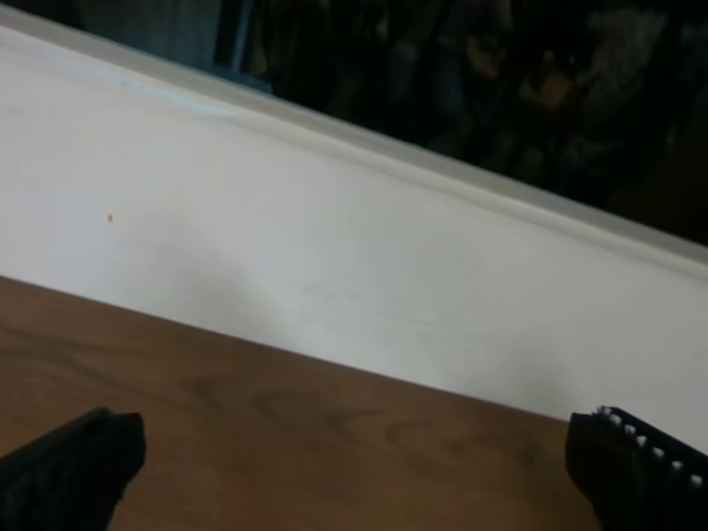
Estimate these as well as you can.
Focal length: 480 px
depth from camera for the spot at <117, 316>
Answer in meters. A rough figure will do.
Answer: It's about 0.73 m away.
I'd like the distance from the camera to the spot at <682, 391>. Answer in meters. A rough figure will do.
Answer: About 0.80 m from the camera.
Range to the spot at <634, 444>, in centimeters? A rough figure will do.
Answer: The camera is 8 cm from the spot at <634, 444>.
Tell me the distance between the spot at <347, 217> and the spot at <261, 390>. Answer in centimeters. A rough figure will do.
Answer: Estimated: 30 cm.
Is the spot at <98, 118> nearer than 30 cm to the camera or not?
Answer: No.
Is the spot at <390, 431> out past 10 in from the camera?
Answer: Yes.
